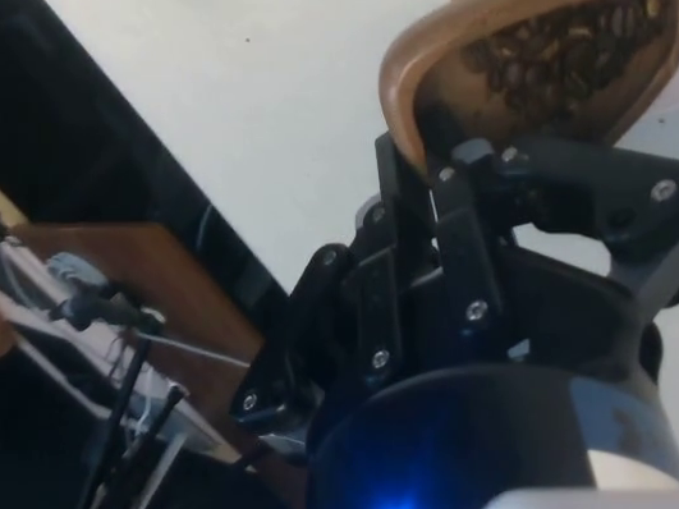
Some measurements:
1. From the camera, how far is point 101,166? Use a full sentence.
The distance between the camera and point 101,166 comes out to 1.035 m.
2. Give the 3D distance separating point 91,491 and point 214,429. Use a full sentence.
Point 214,429 lies at a distance from point 91,491 of about 0.385 m.
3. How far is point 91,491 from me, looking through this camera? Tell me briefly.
Point 91,491 is at a depth of 1.031 m.
